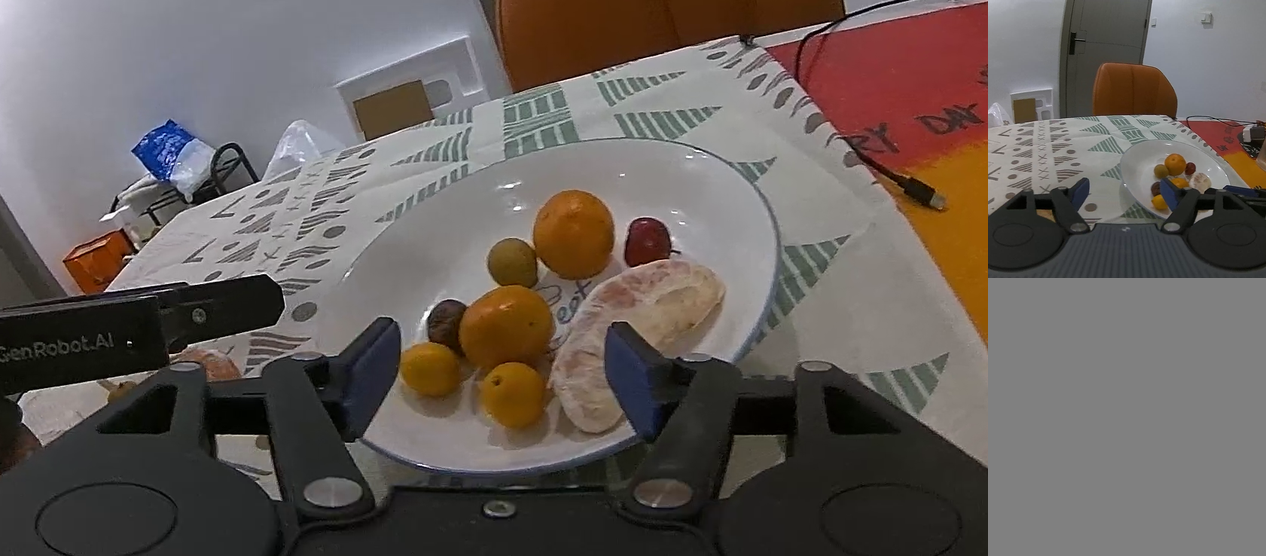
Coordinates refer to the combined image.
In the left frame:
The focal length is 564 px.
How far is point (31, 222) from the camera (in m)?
2.058
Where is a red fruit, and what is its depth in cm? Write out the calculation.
Position in the image: (647, 242)
Edges: (624, 245), (669, 234)
Apparent span = √((669 - 624)² + (245 - 234)²) = 46 px
Real span ≈ 2.2 cm
Depth = focal length · real span / apparent span = 564 · 2.2 / 46 = 27.0 cm
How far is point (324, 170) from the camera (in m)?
0.543
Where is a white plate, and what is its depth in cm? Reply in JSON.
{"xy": [725, 181], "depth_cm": 24.2}
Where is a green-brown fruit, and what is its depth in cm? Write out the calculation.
Position in the image: (512, 262)
Edges: (486, 263), (538, 263)
Apparent span = 538 - 486 = 52 px
Real span ≈ 2.5 cm
Depth = focal length · real span / apparent span = 564 · 2.5 / 52 = 27.1 cm
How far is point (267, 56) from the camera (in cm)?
175.7
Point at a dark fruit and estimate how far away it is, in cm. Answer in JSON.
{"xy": [444, 321], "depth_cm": 24.8}
